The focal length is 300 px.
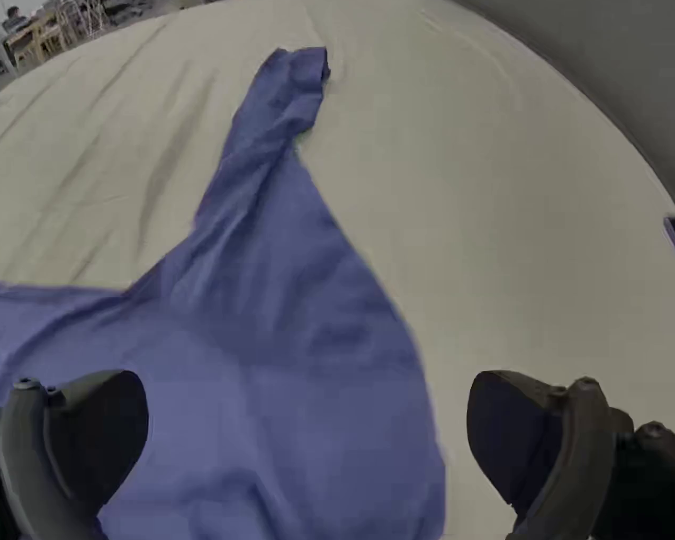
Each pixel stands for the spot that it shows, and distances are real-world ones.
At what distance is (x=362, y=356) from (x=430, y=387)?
0.05 m

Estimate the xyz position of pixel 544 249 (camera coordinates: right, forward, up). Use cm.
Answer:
(18.2, 22.6, 1.2)

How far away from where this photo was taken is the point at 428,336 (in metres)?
0.19

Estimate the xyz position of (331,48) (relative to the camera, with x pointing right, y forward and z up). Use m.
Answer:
(-0.001, 0.402, 0.360)

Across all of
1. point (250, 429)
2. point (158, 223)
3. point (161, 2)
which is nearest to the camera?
point (250, 429)

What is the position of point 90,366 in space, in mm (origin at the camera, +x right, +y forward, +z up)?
(-178, 166, -79)

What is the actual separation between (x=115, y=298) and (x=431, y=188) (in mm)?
283

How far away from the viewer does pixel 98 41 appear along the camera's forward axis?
23.49 inches

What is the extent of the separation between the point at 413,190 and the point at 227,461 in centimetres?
24.7

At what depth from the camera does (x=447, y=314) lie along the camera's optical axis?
201 millimetres

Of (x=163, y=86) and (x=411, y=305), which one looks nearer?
(x=411, y=305)

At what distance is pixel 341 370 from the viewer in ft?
0.60

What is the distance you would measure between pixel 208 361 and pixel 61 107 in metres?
0.62

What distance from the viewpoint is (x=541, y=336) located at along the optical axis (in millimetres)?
191

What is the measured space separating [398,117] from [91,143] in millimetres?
413

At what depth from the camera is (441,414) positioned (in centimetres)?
17.0

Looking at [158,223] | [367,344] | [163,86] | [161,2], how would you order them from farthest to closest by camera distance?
[161,2] > [163,86] > [158,223] > [367,344]

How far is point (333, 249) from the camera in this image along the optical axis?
0.22 meters

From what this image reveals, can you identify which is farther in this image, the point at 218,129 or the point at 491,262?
the point at 218,129

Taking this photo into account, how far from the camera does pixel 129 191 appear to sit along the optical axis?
0.25 meters

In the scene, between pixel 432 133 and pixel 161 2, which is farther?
pixel 161 2

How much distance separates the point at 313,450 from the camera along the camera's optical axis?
15.5 centimetres

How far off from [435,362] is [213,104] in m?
0.38
